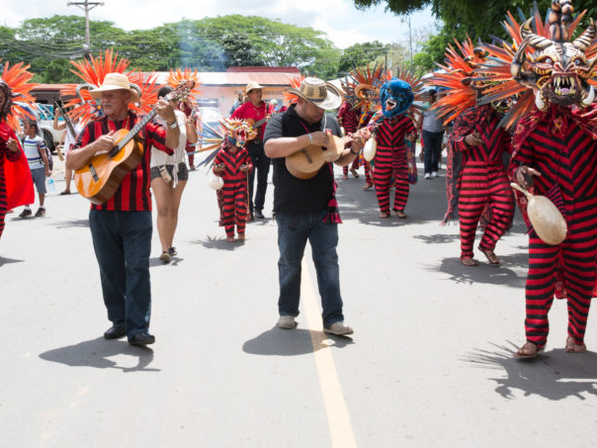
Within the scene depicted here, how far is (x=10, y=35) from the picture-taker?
214ft

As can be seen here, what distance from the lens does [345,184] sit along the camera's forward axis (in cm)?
1981

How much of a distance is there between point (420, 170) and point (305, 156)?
18.3 m

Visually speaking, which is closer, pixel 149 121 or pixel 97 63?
pixel 149 121

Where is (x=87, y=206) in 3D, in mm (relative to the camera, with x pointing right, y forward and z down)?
(-3983, 14753, -333)

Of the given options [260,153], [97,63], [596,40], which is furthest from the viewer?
[260,153]

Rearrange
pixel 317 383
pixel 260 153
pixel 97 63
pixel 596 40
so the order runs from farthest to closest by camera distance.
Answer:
pixel 260 153 → pixel 97 63 → pixel 596 40 → pixel 317 383

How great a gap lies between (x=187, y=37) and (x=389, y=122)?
64688 millimetres

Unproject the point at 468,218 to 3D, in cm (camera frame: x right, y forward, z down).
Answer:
(186, 896, -7)

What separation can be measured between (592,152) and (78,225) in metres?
8.54

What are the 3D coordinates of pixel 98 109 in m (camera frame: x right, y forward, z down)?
(-1.91, 7.44, -1.10)

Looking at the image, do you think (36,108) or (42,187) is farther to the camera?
(42,187)

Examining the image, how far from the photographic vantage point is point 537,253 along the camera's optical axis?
5531mm

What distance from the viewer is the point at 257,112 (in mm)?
11190

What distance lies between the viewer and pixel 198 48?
7716 cm

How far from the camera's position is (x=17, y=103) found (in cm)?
943

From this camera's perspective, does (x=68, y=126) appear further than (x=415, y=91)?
No

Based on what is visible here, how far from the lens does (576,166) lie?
552cm

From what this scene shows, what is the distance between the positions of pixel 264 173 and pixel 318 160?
21.9 ft

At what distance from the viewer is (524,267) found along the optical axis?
8956 millimetres

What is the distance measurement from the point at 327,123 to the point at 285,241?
97cm

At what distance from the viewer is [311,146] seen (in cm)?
588

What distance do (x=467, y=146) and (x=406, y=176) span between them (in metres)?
4.05
